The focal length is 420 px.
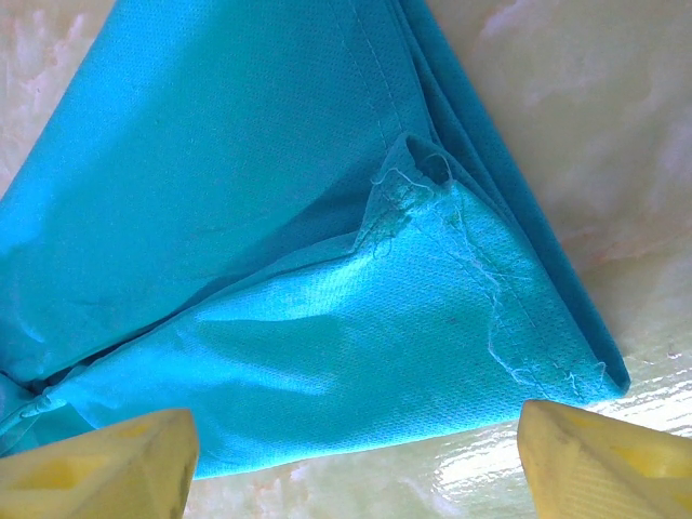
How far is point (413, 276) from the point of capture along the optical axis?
13.1 cm

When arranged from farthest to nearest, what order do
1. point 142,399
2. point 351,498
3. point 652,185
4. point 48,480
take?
point 142,399, point 351,498, point 652,185, point 48,480

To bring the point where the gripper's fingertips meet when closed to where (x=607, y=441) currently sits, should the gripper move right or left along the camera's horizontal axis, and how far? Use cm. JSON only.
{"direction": "right", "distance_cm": 4.2}

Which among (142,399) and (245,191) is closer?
(245,191)

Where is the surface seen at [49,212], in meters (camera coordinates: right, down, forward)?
(-0.183, -0.029, 0.255)

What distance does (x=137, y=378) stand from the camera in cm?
22.4

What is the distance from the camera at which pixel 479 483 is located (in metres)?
0.154

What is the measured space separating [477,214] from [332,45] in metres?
0.073

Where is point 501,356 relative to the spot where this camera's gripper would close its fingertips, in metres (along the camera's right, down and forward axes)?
(0.044, -0.008, 0.032)

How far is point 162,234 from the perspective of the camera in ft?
0.681

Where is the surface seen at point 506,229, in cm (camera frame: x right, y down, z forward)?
(4.2, -0.8, 11.2)

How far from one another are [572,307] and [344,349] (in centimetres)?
7.8

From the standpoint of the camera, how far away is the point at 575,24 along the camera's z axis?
0.104 meters

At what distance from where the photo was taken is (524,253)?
0.371 ft

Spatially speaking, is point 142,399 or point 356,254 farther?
point 142,399

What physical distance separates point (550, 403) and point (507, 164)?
0.213 feet

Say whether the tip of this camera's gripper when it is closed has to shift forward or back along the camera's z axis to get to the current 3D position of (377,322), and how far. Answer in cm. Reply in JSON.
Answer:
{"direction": "forward", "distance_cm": 5.3}

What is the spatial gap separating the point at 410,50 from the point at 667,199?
0.079 m

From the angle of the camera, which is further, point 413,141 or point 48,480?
point 413,141

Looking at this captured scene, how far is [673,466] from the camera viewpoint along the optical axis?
0.224 feet

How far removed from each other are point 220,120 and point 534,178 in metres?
0.121

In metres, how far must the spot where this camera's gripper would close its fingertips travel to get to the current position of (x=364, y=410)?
0.071

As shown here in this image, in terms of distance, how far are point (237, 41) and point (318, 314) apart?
0.343 feet

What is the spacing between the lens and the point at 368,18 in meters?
0.126

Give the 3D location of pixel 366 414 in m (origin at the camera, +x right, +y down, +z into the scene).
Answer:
(0.006, 0.059, 0.160)

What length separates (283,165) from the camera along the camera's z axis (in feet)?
0.520

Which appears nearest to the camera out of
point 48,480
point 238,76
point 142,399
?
point 48,480
